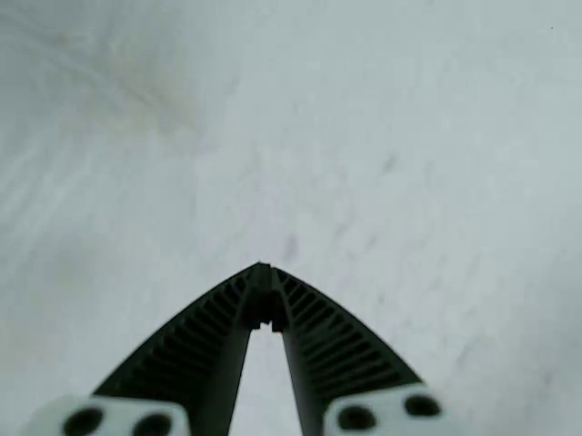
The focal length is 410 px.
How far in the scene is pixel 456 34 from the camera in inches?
8.07

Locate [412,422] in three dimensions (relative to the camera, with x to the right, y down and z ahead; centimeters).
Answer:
(2.1, 3.5, 7.0)

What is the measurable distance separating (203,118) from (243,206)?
4.4 cm

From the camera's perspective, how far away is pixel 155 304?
19.0 centimetres

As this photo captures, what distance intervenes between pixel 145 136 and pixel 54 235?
58 mm

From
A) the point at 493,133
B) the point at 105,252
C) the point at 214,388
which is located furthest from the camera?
the point at 493,133

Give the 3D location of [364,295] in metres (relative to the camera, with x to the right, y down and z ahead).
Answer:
(0.038, 0.040, 0.211)

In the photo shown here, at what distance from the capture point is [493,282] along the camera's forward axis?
22.6 cm

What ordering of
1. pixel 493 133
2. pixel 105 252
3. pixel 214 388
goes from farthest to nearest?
pixel 493 133 > pixel 105 252 > pixel 214 388

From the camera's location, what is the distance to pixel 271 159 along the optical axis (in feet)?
0.63

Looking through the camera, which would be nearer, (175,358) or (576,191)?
(175,358)

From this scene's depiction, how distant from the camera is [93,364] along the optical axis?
187mm

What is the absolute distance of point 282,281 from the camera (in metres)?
0.12

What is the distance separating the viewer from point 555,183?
0.745 ft

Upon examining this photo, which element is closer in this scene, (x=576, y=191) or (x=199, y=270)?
(x=199, y=270)

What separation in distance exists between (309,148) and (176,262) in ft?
0.27

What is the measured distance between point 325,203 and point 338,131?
0.04 m

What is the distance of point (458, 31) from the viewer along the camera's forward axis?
205 mm

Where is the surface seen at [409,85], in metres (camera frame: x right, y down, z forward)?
(0.059, -0.065, 0.203)

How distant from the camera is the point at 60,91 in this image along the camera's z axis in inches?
6.78

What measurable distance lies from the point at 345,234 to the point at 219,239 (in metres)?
0.06

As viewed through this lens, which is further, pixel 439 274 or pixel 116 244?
pixel 439 274

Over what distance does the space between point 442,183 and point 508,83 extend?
0.207ft
